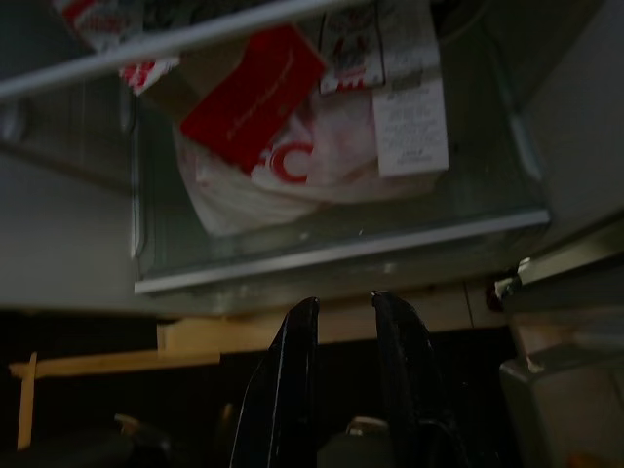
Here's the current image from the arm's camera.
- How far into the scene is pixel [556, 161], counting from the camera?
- 25 cm
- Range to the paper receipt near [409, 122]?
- 22 cm
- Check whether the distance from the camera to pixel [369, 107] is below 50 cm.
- yes
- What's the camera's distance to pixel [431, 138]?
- 22 cm
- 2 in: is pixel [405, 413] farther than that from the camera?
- yes
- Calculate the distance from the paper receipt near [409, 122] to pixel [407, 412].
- 18 cm
